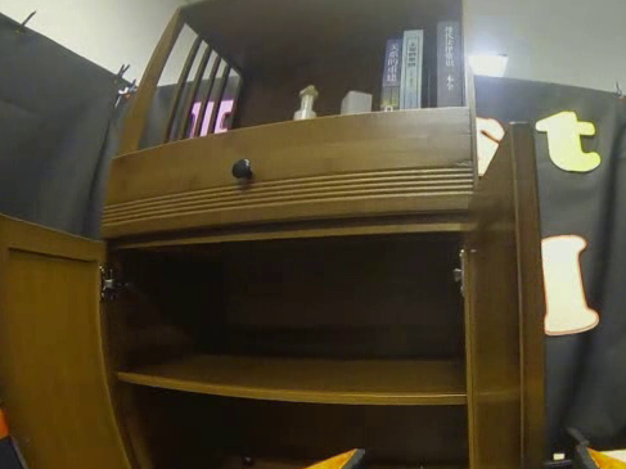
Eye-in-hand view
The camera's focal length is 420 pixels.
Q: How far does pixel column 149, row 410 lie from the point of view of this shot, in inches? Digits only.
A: 24.2
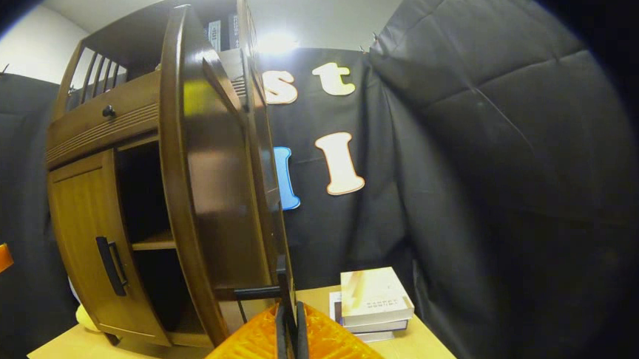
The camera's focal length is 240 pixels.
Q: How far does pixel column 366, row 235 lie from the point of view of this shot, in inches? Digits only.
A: 43.2
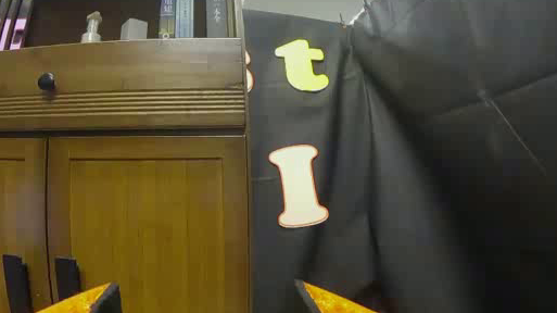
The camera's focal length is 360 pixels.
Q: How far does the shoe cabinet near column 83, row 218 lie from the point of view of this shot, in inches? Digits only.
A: 15.8
